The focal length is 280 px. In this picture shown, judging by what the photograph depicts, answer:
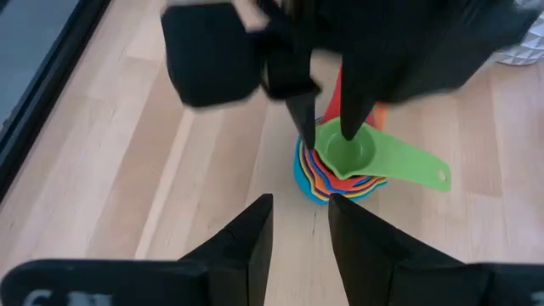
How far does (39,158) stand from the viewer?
0.292 metres

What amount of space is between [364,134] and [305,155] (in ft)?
0.186

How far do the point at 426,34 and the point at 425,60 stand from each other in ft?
0.036

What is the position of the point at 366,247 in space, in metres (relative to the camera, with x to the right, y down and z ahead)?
(0.024, 0.024, 0.071)

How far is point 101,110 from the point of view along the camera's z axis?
0.316 metres

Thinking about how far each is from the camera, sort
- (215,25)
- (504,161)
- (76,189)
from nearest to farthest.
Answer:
(215,25) < (76,189) < (504,161)

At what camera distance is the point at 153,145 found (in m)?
0.305

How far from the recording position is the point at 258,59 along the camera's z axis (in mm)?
133

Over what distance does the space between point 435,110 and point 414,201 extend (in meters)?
0.126

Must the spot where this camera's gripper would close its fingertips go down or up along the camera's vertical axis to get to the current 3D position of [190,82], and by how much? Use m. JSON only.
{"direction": "up", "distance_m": 0.051}

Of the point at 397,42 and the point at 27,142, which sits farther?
the point at 27,142

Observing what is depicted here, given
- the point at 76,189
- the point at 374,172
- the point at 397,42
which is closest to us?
the point at 397,42

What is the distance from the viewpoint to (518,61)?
0.363m

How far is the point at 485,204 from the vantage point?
304 mm

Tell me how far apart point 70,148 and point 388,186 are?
13.86 inches

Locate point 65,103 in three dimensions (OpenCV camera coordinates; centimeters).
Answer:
(-24.2, -6.1, 31.6)

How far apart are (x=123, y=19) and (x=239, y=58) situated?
33.1 centimetres

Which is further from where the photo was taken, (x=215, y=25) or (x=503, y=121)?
(x=503, y=121)

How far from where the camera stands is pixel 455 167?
317 mm

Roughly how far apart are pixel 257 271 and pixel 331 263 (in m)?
0.225

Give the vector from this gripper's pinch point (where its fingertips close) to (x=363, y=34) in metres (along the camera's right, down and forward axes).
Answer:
(0.028, -0.071, 0.006)

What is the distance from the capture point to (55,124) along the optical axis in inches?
12.08

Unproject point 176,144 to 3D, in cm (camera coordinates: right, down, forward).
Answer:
(-11.0, -1.3, 30.7)

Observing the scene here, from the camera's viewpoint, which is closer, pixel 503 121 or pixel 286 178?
pixel 286 178

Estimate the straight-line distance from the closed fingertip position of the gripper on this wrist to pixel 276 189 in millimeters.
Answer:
187

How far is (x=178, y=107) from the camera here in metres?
0.324

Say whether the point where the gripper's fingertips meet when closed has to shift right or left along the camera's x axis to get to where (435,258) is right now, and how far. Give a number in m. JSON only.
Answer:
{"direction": "right", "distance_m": 0.025}
